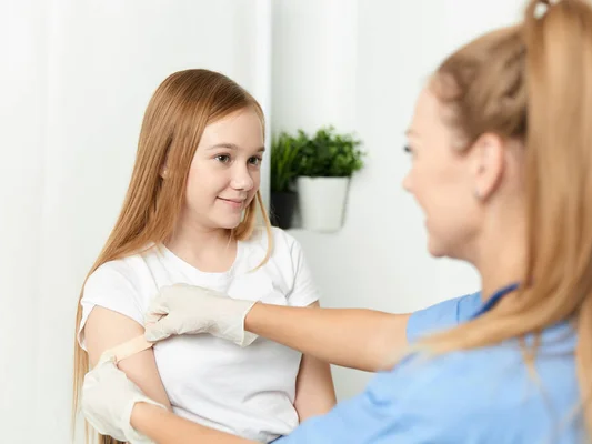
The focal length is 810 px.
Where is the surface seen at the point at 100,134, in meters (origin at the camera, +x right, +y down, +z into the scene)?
(-0.42, -0.19, 1.75)

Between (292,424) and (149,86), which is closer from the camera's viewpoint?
(292,424)

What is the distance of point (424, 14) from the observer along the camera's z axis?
2390 mm

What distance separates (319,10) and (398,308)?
0.94 meters

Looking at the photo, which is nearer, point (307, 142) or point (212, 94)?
point (212, 94)

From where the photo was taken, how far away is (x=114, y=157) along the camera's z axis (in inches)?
69.8

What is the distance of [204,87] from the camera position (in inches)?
58.3

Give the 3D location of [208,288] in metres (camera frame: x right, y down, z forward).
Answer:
(-0.16, 0.12, 1.48)

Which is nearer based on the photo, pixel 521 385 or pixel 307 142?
pixel 521 385

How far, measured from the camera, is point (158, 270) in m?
1.47

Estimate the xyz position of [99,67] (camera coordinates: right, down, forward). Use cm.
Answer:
(-42, -33, 174)

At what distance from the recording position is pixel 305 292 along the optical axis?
1570 mm

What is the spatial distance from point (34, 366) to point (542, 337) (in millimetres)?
1187

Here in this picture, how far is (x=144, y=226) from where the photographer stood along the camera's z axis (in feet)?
4.95

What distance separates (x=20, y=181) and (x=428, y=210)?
39.3 inches

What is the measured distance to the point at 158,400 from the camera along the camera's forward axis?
4.40 ft

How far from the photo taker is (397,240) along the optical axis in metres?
2.46

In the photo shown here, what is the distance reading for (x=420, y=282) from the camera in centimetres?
245

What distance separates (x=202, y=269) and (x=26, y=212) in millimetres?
425

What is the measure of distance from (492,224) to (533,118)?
5.9 inches

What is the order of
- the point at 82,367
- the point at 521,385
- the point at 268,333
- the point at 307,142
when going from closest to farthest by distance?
the point at 521,385, the point at 268,333, the point at 82,367, the point at 307,142

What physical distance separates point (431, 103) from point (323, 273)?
149 centimetres

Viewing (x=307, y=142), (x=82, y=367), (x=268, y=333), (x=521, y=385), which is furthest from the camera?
(x=307, y=142)
